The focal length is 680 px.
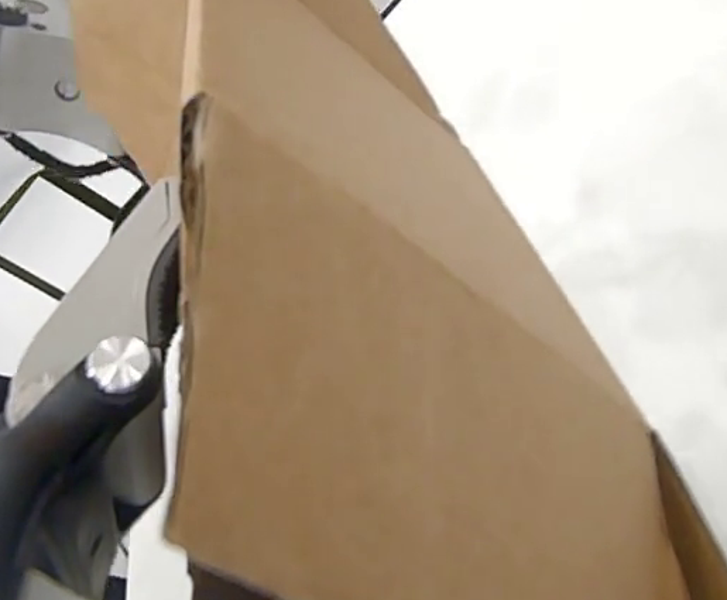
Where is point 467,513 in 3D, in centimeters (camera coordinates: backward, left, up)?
(-7.3, -1.0, -2.0)

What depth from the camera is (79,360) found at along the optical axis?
8.3 centimetres

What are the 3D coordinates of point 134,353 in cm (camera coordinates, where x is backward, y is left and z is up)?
(-8.0, 2.8, -0.7)

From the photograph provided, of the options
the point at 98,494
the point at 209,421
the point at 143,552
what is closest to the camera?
the point at 209,421

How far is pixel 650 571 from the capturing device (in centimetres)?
8.7

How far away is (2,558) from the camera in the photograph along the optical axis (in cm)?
6.3

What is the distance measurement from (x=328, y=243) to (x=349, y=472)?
0.074ft

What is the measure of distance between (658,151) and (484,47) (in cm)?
18.3

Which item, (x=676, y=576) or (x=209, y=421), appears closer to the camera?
(x=209, y=421)

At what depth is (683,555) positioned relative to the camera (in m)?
0.093

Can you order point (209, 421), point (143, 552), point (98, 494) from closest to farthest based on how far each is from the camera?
1. point (209, 421)
2. point (98, 494)
3. point (143, 552)

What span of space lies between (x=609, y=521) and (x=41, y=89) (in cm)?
19.6

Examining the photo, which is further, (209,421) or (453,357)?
(453,357)

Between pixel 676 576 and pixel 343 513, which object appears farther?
pixel 676 576

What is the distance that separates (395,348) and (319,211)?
0.016m

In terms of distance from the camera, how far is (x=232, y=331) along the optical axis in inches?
2.45

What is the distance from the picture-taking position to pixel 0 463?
69mm

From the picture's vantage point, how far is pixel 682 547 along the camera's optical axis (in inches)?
3.71

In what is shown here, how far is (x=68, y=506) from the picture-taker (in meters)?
0.073

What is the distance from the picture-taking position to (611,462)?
9.1cm

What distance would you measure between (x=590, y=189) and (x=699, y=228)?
6.5 cm

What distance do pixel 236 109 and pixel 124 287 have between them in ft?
0.124

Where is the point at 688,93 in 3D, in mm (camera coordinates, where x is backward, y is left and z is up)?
(-350, -162, 103)
